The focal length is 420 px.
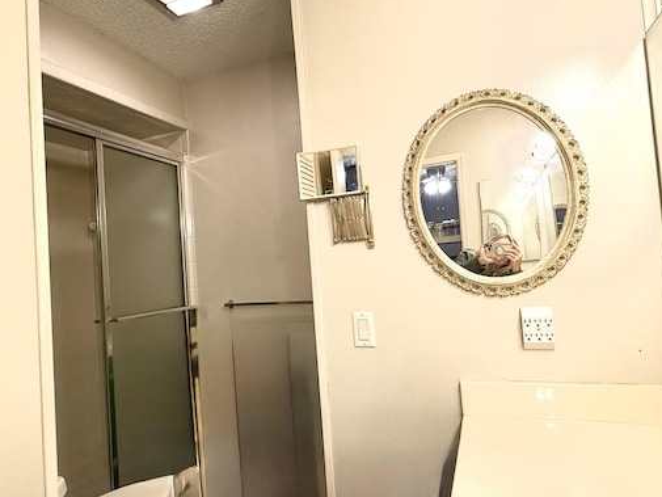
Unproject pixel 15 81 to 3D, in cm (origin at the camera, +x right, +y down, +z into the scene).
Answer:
(-59, -31, 76)

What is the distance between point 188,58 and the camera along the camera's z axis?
213 centimetres

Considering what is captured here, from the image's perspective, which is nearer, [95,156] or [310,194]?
[310,194]

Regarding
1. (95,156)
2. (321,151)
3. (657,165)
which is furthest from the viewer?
(95,156)

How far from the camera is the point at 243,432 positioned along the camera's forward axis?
229 cm

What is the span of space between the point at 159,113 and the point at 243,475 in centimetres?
198

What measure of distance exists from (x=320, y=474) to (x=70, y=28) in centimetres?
230

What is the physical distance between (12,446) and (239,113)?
1.92m

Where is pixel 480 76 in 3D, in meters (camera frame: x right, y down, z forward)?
(0.44, -0.51, 1.27)

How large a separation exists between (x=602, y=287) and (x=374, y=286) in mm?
630

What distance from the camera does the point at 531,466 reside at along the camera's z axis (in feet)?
3.16

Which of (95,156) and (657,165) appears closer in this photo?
(657,165)

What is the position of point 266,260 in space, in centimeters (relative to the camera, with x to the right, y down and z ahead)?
(-34, 6, 224)

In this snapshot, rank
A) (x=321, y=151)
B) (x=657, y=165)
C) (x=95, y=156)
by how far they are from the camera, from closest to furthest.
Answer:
(x=657, y=165) → (x=321, y=151) → (x=95, y=156)

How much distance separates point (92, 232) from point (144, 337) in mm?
591

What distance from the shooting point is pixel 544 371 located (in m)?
1.23

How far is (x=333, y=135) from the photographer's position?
4.65 ft

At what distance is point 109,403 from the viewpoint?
1.96 metres

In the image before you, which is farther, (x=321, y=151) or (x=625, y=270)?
(x=321, y=151)

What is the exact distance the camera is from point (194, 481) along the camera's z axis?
7.41 feet

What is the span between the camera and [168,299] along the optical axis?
2275 mm

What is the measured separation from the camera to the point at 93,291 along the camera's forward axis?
1.97m

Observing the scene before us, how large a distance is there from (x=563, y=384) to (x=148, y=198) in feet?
6.64
